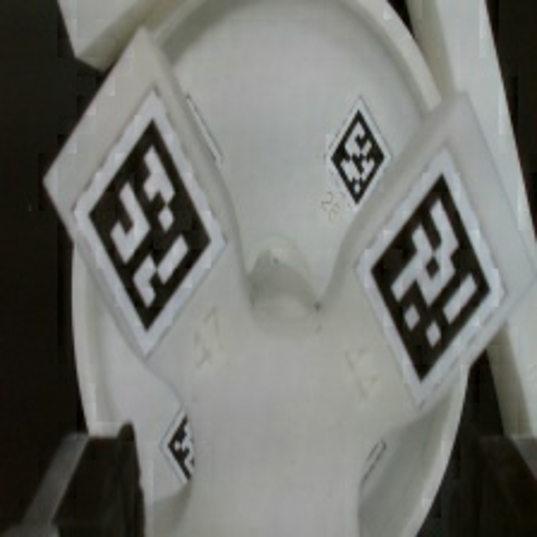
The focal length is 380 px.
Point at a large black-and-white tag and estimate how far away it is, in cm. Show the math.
Pixel: (147, 221)
Edge pixels: (90, 248), (204, 197)
Size in the image = √((204 − 90)² + (248 − 197)²) = 125 px
Real size ≈ 2.7 cm
Depth = focal length × real size / size in the image = 380 × 2.7 / 125 = 8.2 cm
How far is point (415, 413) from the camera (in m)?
0.090
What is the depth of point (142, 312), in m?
0.088
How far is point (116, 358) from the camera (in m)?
0.206
